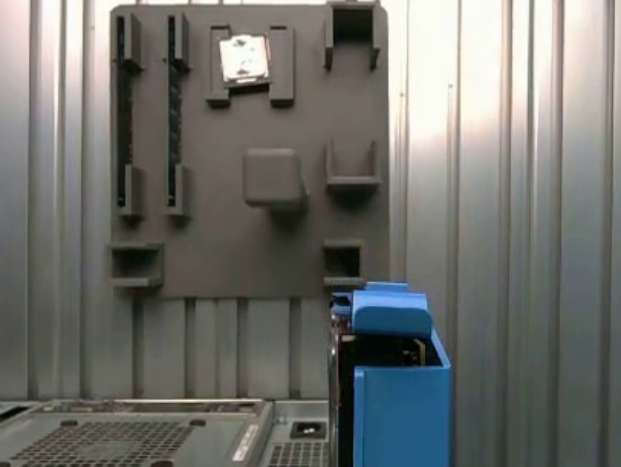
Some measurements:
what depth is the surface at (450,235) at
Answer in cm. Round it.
46 cm.
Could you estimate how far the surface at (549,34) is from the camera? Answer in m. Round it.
Depth: 0.47 m.
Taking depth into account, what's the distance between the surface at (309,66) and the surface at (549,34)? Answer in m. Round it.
About 0.19 m, straight-line.
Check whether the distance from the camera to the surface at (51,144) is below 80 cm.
Yes
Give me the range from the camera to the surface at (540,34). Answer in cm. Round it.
It's about 47 cm away.
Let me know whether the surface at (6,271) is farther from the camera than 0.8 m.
No
